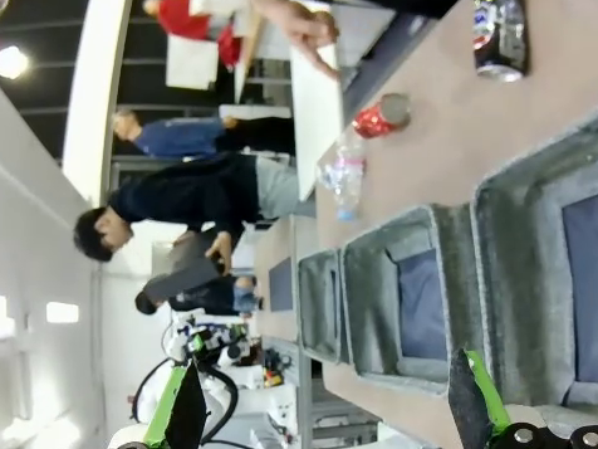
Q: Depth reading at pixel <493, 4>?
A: ~0.42 m
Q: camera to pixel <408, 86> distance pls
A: ~0.70 m
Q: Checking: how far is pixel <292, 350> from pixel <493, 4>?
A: ~1.84 m
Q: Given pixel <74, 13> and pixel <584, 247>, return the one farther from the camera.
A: Pixel <74, 13>
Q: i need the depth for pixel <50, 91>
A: ~5.35 m
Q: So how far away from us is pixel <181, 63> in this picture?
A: ~5.23 m
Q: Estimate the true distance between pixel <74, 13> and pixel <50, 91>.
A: ~1.30 m
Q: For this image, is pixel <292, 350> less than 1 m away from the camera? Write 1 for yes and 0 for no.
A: 0
